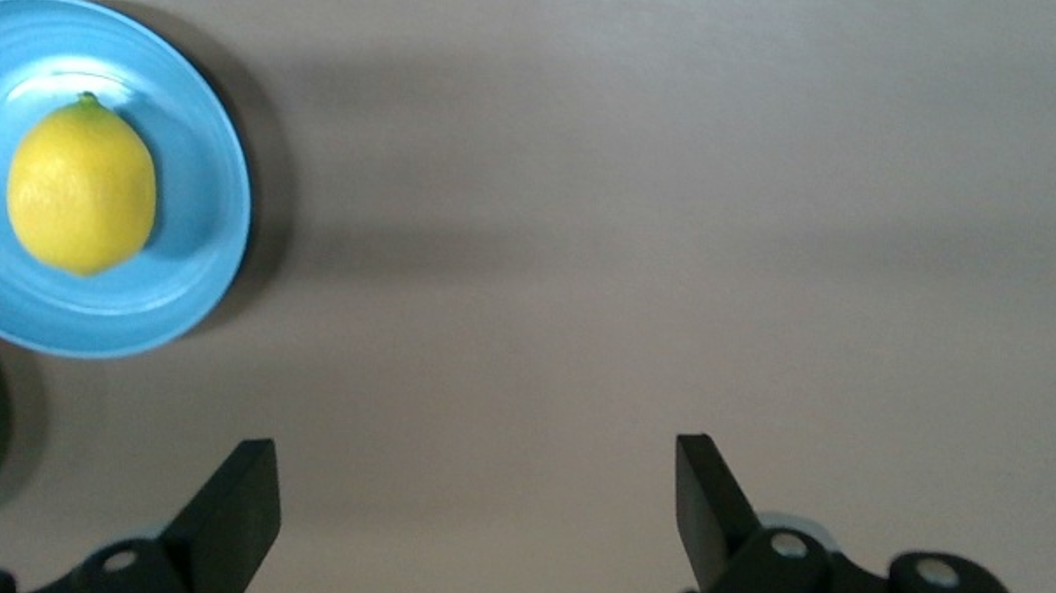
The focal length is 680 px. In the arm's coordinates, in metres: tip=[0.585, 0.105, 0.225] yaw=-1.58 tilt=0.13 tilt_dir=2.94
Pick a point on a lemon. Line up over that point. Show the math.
Lemon: at (83, 191)
Spot straight below the gripper: (509, 208)
Gap right in the picture: about -0.202 m
Gap up in the picture: about 0.026 m
Picture right, in the arm's axes = (cos(yaw), sin(yaw)) = (cos(-1.58), sin(-1.58)) = (-0.009, -1.000)
Picture up, in the arm's axes = (-sin(yaw), cos(yaw)) = (1.000, -0.009)
Move = gap right * picture right + gap up * picture up = -0.202 * (-0.009, -1.000) + 0.026 * (1.000, -0.009) = (0.028, 0.202) m
New position = tip + move = (0.585, 0.105) + (0.028, 0.202) = (0.613, 0.307) m
Length of the move = sqrt(0.028^2 + 0.202^2) = 0.204 m
Already lined up (within 0.02 m)? 0.204 >= 0.02, so no
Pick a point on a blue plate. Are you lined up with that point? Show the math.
Blue plate: at (35, 51)
Spot straight below the gripper: (509, 208)
Gap right in the picture: about -0.249 m
Gap up in the picture: about 0.091 m
Picture right, in the arm's axes = (cos(yaw), sin(yaw)) = (cos(-1.58), sin(-1.58)) = (-0.009, -1.000)
Picture up, in the arm's axes = (-sin(yaw), cos(yaw)) = (1.000, -0.009)
Move = gap right * picture right + gap up * picture up = -0.249 * (-0.009, -1.000) + 0.091 * (1.000, -0.009) = (0.093, 0.248) m
New position = tip + move = (0.585, 0.105) + (0.093, 0.248) = (0.678, 0.353) m
Length of the move = sqrt(0.093^2 + 0.248^2) = 0.265 m
Lined up (within 0.02 m)? 0.265 >= 0.02, so no
